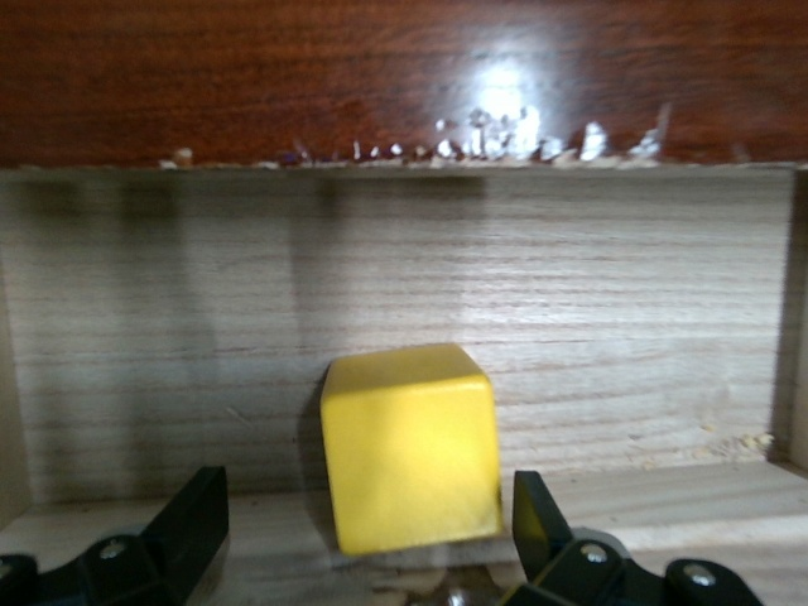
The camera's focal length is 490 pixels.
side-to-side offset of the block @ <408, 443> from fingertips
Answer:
right by 0.4 in
